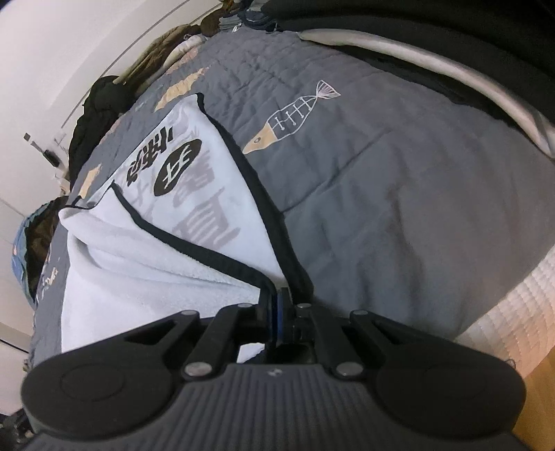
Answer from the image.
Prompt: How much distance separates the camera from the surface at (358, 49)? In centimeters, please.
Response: Roughly 27.4 cm

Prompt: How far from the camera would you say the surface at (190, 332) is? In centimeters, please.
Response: Roughly 8.0 cm

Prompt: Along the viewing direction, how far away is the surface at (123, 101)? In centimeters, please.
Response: Roughly 110.7 cm

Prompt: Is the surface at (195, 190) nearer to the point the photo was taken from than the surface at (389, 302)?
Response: No

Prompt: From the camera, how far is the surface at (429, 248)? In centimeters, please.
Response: Roughly 14.2 cm

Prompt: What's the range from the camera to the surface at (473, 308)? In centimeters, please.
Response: Roughly 11.5 cm

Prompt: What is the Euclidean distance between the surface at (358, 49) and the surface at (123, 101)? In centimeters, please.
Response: Roughly 133.9 cm

